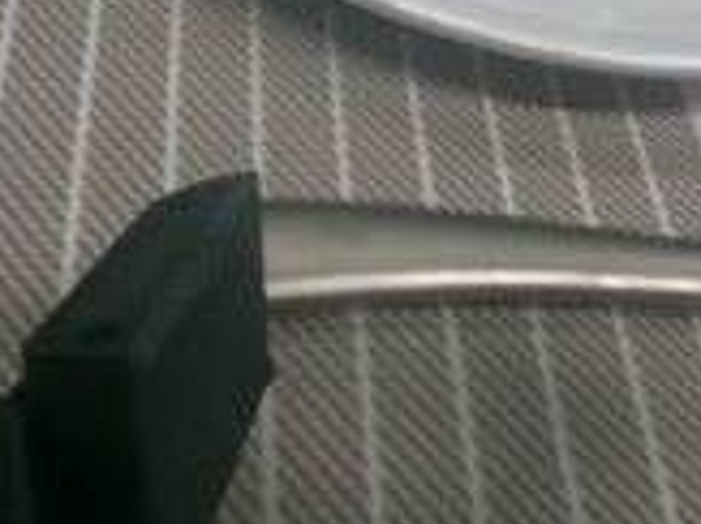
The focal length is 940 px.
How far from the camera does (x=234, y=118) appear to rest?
5.89 inches

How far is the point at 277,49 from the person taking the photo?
15.9cm

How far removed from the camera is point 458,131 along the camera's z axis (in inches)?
6.05

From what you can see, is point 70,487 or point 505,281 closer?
point 70,487

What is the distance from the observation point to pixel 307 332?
131 mm

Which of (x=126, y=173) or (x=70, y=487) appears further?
(x=126, y=173)

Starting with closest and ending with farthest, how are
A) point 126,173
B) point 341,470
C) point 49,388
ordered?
point 49,388 < point 341,470 < point 126,173

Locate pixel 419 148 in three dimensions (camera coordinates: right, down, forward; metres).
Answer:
(0.011, -0.019, 0.151)

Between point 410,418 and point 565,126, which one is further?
point 565,126

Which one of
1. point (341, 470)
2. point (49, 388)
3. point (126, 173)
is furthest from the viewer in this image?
point (126, 173)

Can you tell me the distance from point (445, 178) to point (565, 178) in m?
0.021

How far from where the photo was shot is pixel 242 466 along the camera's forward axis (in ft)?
0.393

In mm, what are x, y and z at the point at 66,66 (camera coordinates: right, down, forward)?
(-44, -31, 151)

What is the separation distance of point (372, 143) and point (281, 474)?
0.185ft

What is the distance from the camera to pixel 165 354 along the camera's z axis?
0.074 m

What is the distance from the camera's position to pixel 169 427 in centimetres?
7.5

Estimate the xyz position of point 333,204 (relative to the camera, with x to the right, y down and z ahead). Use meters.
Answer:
(-0.002, -0.009, 0.140)

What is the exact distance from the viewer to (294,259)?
0.429 feet

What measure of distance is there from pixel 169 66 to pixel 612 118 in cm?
7.6

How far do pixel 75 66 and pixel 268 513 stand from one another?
78mm

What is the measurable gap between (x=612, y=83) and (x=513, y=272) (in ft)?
0.166

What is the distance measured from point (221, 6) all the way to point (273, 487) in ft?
0.282

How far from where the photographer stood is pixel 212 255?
8.4 centimetres
